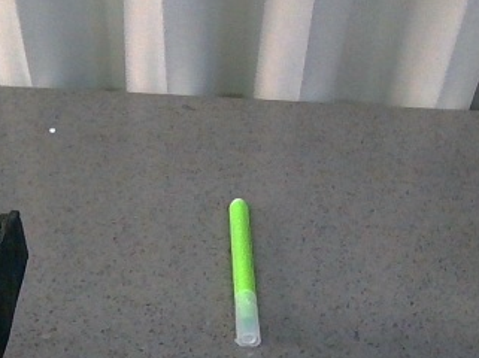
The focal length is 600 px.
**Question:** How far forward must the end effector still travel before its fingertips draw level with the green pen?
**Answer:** ~23.5 cm.

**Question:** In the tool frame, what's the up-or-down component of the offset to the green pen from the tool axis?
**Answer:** Down 24.7 cm.

